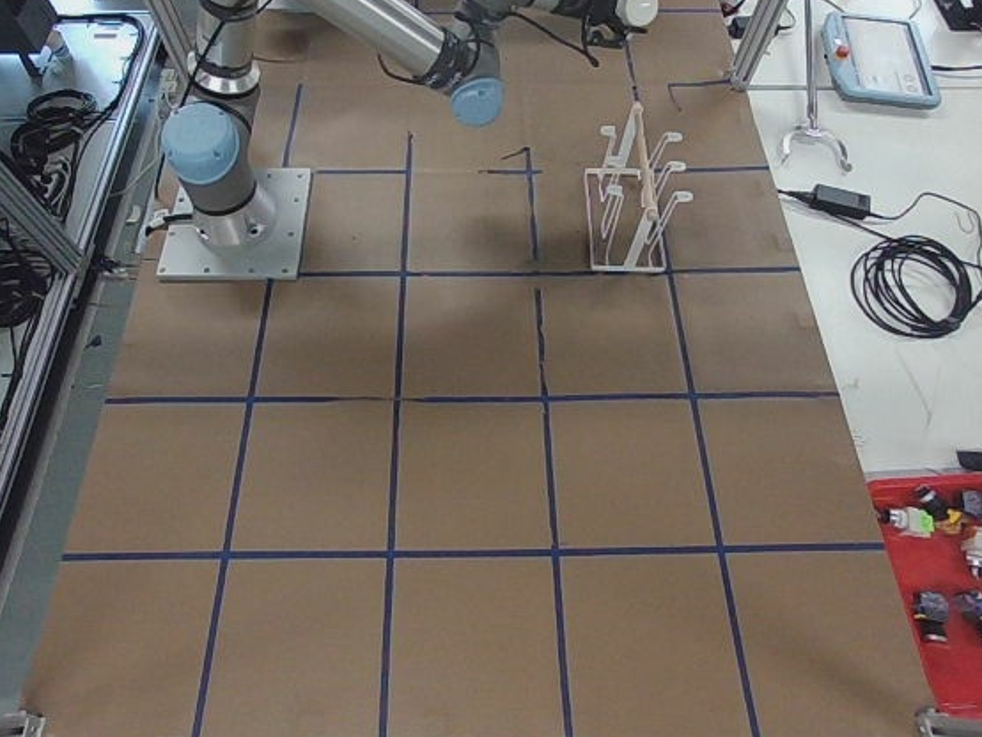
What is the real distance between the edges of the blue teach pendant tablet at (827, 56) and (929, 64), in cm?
23.2
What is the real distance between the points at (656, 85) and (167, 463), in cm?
119.5
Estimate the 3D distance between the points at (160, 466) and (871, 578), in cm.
105.1
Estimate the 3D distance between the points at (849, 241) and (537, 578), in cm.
91.4
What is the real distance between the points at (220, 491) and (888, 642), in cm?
96.1
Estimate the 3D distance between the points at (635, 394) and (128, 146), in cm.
199.9
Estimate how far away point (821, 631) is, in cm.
88.7
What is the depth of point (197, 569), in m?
0.94
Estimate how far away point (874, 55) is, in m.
1.52
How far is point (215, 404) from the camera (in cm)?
105.8
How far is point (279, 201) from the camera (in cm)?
123.6
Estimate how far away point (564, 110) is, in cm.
138.2
